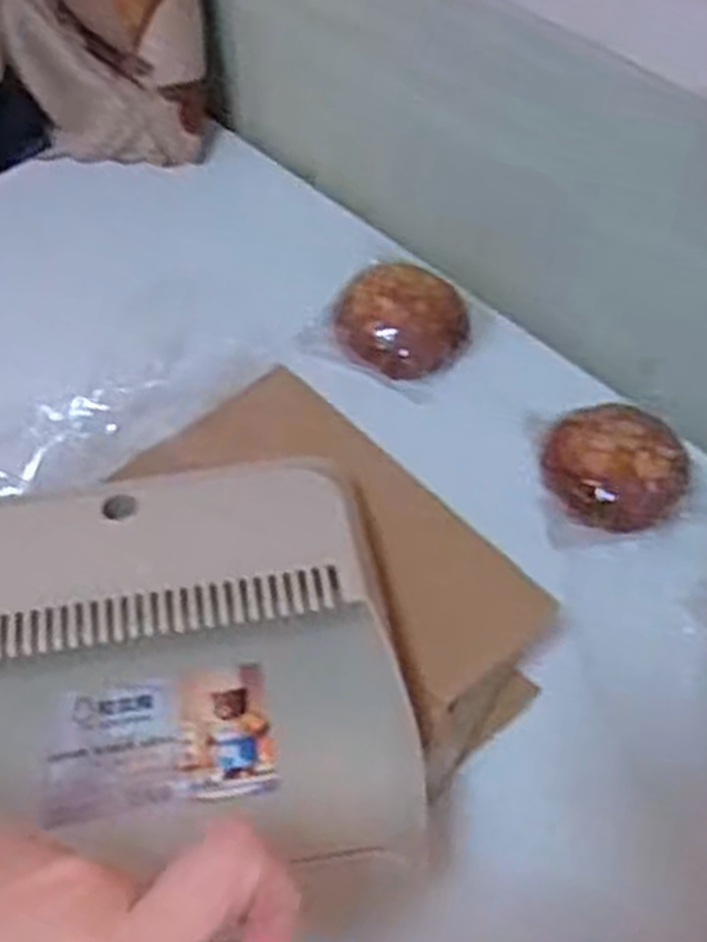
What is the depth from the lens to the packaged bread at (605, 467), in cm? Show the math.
Edge pixels: (539, 467), (691, 467)
Actual size across the view ≈ 10.9 cm
Apparent size = 691 - 539 = 152 px
Focal length ≈ 1110 px
Distance from the camera = focal length * actual size / apparent size = 1110 * 10.9 / 152 = 79.6 cm
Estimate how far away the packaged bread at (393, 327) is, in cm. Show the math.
Edge pixels: (337, 293), (467, 351)
Actual size across the view ≈ 11.5 cm
Apparent size = sqrt((467 - 337)^2 + (351 - 293)^2) = 142 px
Distance from the camera = focal length * actual size / apparent size = 1110 * 11.5 / 142 = 89.9 cm
